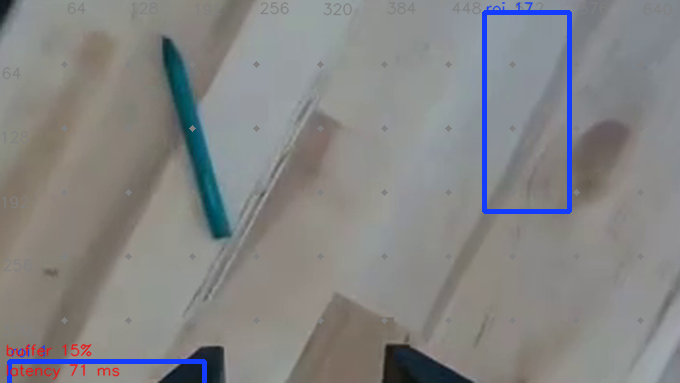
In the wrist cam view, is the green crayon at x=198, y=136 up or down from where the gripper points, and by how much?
Up by 1.2 centimetres
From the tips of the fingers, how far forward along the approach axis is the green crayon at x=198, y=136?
17.7 centimetres
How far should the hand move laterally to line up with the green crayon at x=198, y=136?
Left by 3.4 centimetres
